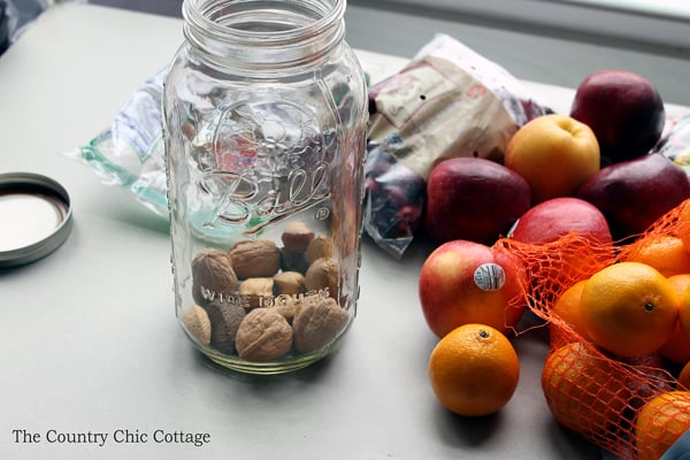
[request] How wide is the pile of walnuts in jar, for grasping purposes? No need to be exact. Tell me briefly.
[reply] Looks like 11 cm.
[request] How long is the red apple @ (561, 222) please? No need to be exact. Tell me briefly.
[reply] About 6 cm, I think.
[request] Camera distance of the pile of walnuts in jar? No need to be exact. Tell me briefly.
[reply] Maybe 89 cm.
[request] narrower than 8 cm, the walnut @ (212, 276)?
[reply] yes
